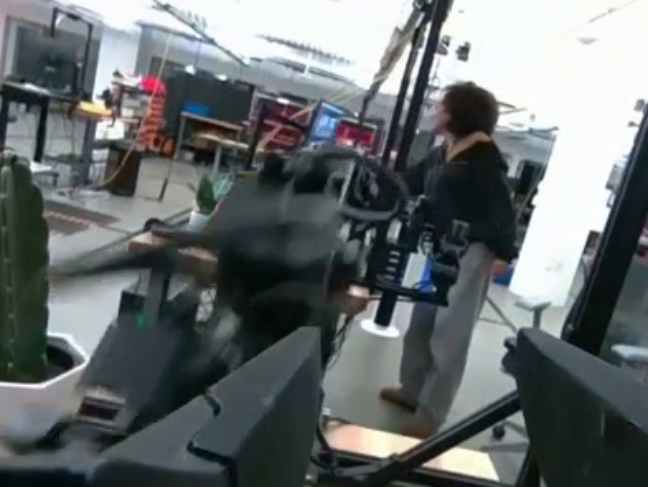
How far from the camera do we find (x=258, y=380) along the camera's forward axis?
0.08 metres

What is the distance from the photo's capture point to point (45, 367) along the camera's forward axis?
2.057 feet

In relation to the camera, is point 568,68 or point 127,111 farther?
point 127,111

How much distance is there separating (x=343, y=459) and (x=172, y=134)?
5042 millimetres

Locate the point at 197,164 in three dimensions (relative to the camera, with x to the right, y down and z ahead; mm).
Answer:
(-1233, -776, 5443)

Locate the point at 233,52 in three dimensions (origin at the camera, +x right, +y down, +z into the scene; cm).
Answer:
(-83.9, -180.1, 520.0)

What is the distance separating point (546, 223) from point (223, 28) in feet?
11.51

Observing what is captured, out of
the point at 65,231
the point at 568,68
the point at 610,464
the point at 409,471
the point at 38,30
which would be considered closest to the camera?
the point at 610,464

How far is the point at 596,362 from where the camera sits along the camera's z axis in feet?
0.27

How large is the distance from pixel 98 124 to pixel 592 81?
15.060 feet

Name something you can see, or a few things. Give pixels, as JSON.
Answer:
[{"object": "person", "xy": [480, 189]}]

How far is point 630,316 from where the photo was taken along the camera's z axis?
7.822ft

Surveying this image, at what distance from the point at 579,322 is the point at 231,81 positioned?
505.0 centimetres

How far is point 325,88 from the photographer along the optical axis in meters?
5.20

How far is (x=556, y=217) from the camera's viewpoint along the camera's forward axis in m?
4.68

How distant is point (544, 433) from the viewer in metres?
0.09

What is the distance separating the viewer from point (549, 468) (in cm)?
8.5

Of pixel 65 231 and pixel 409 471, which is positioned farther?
pixel 65 231
